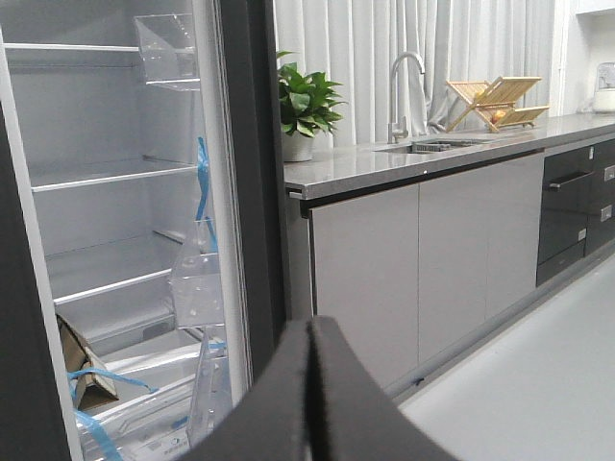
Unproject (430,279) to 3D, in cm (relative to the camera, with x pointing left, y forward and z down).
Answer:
(-44.2, 173.9, 21.9)

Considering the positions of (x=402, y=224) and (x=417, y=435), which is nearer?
(x=417, y=435)

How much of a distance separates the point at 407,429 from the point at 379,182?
133.0 centimetres

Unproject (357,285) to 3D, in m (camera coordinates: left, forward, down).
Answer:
(-0.145, 1.460, 0.203)

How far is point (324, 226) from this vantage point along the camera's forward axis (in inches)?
52.49

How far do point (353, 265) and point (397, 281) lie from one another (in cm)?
24.2

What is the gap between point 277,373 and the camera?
3.42 inches

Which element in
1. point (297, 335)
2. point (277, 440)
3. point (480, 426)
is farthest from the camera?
point (480, 426)

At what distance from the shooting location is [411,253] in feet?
5.380

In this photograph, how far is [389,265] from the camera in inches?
61.48

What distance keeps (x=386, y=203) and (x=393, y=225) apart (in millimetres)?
85

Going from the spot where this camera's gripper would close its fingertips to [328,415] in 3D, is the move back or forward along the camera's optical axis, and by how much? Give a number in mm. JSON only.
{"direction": "back", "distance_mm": 42}

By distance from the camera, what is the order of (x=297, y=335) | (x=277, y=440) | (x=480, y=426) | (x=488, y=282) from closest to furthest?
1. (x=277, y=440)
2. (x=297, y=335)
3. (x=480, y=426)
4. (x=488, y=282)

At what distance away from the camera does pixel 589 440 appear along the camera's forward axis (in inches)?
53.87

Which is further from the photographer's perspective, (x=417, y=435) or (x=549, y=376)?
(x=549, y=376)

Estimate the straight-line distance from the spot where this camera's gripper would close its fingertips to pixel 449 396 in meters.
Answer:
1.629

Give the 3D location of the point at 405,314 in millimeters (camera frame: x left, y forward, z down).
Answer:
(-329, 1653, 330)

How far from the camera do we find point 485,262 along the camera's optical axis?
200.1cm

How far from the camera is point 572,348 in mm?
1838

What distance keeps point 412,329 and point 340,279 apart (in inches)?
18.20

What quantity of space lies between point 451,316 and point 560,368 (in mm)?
409

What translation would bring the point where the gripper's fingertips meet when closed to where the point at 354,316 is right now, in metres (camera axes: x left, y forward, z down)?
(-0.133, 1.343, 0.266)

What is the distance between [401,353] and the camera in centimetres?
165.9

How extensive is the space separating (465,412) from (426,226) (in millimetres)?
619

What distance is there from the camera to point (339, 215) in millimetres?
1371

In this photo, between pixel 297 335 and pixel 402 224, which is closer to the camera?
pixel 297 335
